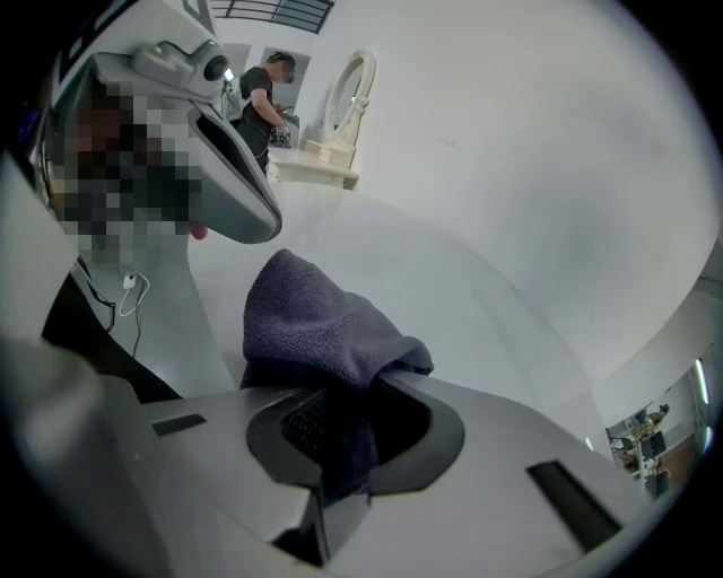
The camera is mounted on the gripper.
Find which of point [358, 158] and point [493, 393] lies farther from the camera. Between point [493, 393] and point [358, 158], the one that lies farther from the camera is point [358, 158].
What distance separates the cloth at [321, 321] from the camera? In camera coordinates, the cloth at [321, 321] has a depth of 9.0 centimeters.
Estimate depth: point [212, 204]. The range from the camera to point [212, 204] is 6.1 centimeters.
What's the camera depth reading for point [376, 237]? Point [376, 237] appears at a camera distance of 31.2 centimeters.
How far away from the viewer does point [465, 278] sit? The estimated depth of point [465, 278] from the camera is 30.5 centimeters.
Give the depth of point [292, 299] relative to the camera. Relative to the camera, point [292, 299] sits at a depth of 9.0 centimeters.
Please give distance of the cloth at [321, 321] from point [228, 176]. The direct distance between the cloth at [321, 321] and point [228, 176] works out to 9.1 centimeters.
How far off is point [228, 176] from whoever took this picture? The estimated depth of point [228, 176] from the camera is 6.5 centimeters.
